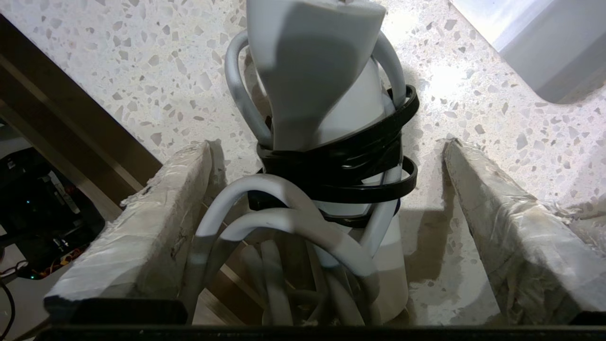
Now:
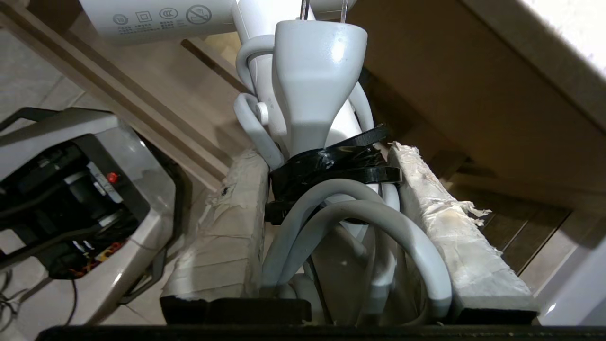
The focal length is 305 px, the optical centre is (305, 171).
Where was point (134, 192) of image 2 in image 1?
[90, 203]
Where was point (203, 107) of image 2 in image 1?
hidden
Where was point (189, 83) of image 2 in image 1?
hidden
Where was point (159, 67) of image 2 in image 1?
hidden
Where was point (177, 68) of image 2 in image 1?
hidden
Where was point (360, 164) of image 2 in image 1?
on the gripper
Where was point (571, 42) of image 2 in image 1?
out of view
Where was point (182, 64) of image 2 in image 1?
hidden
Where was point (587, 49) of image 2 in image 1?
out of view
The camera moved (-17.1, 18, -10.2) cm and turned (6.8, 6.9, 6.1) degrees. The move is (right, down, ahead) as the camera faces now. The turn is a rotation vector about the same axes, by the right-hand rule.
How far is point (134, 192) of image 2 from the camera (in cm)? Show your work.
Same point in image 1: (90, 203)
Lens distortion: small
Corrected for the turn = (90, 203) rotated by (-6.8, -6.9, -6.1) degrees = (30, 273)
Disparity in x = 30 - 134 = -104 px
Pixels from centre = 30 - 305 = -275 px
Depth = (focal length * move right - pixels from centre * move ahead) / disparity = (305 * (-17.1) - (-275) * (-10.2)) / (-104) = (-5215.5 - 2805) / (-104) = -8020.5 / (-104) = 77.1 cm
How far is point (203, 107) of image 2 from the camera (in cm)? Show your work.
Same point in image 1: hidden, so can't triangulate
Estimated depth ≈ 74.5 cm
